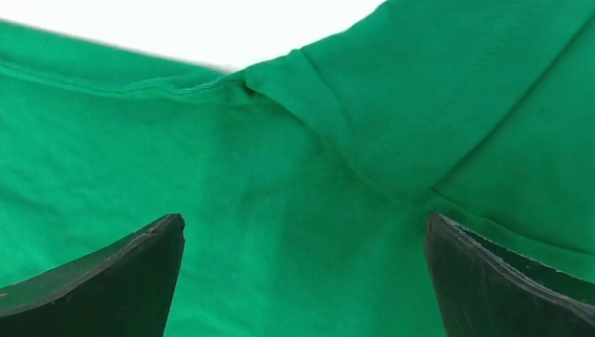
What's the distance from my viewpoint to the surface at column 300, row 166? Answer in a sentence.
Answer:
From the viewpoint of this photo, the surface at column 300, row 166 is 0.170 m away.
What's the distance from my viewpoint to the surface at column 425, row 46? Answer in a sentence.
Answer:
From the viewpoint of this photo, the surface at column 425, row 46 is 0.151 m away.
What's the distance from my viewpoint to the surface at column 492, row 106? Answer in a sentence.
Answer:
From the viewpoint of this photo, the surface at column 492, row 106 is 0.144 m away.
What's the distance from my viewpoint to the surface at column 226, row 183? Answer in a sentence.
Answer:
From the viewpoint of this photo, the surface at column 226, row 183 is 0.183 m away.
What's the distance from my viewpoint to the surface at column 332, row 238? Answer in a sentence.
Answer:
From the viewpoint of this photo, the surface at column 332, row 238 is 0.167 m away.
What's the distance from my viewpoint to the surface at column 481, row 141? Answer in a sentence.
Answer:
From the viewpoint of this photo, the surface at column 481, row 141 is 0.146 m away.
